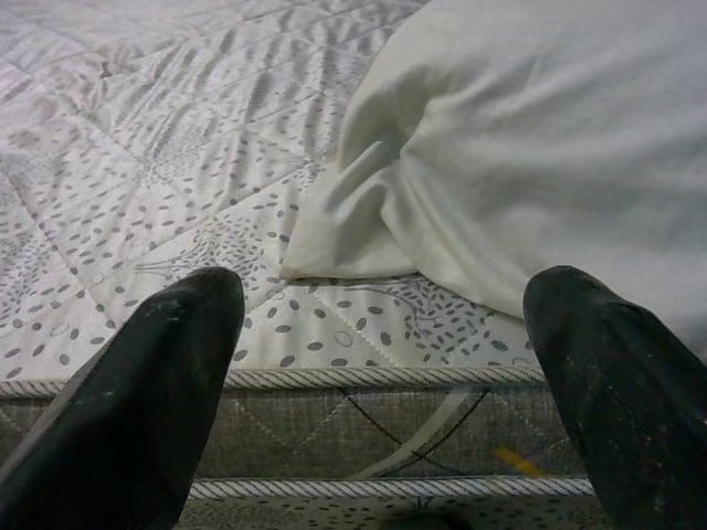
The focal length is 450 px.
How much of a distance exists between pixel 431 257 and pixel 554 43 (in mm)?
125

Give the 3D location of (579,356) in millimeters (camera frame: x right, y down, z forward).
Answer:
(39, 16, 77)

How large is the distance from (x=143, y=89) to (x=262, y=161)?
0.24m

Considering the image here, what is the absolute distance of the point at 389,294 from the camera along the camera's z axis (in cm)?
26.6

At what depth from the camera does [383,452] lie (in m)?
0.24

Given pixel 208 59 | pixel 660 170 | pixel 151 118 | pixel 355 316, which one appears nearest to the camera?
pixel 660 170

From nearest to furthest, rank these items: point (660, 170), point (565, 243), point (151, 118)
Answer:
point (660, 170)
point (565, 243)
point (151, 118)

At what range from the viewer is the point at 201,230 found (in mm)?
323

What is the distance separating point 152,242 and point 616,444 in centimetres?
31.4

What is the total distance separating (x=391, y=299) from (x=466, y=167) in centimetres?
8.6

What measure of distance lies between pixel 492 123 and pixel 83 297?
0.876 ft

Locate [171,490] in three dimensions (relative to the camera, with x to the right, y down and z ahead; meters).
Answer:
(-0.029, 0.035, 0.070)

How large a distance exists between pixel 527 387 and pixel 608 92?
0.14 meters

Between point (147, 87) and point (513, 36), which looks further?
point (147, 87)

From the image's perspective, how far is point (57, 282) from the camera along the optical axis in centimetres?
29.9

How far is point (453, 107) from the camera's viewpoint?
0.23 m

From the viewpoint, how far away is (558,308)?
0.281ft

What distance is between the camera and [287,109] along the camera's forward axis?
1.460ft

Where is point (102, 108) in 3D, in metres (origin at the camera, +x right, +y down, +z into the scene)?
(-0.277, -0.170, 0.488)

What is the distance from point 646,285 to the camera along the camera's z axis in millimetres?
193

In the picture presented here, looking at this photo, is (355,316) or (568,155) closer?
(568,155)

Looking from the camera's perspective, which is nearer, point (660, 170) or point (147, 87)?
point (660, 170)

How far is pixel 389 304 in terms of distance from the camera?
261mm
